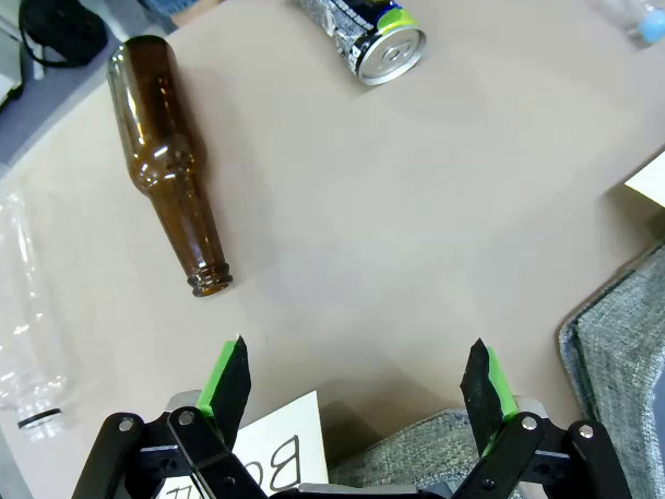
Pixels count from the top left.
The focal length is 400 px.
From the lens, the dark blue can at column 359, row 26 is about 21.2 cm away.
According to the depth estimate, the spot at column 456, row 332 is 22.8 cm from the camera.
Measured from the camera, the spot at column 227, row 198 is 25.9 cm away.
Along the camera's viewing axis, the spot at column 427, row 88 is 24.7 cm out.
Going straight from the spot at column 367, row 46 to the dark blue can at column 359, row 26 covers 1.5 cm.
